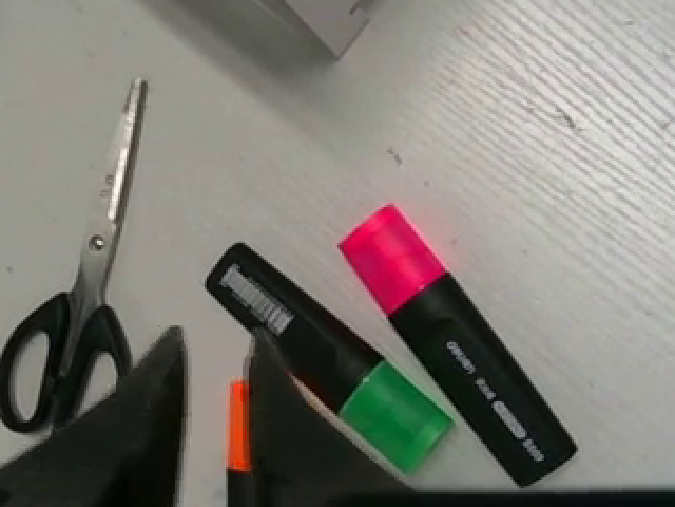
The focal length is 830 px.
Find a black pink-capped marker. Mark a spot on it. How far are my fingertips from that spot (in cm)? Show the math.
Where the fingertips would meet: pixel (216, 345), depth ≈ 14.9 cm
Black pink-capped marker: pixel (399, 267), depth ≈ 29.1 cm
Forward = object depth - fingertip depth = 29.1 - 14.9 = 14.2 cm
Right of the fingertips ≈ 5.8 cm
Down from the fingertips ≈ -1.2 cm
Total distance = sqrt(forward^2 + right^2 + down^2) = sqrt(14.2^2 + 5.8^2 + (-1.2)^2) = 15.4 cm
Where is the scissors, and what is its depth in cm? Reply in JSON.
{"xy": [79, 326], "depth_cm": 35.0}
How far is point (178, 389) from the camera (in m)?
0.125
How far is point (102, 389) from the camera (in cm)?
34.8
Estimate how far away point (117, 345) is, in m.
0.341
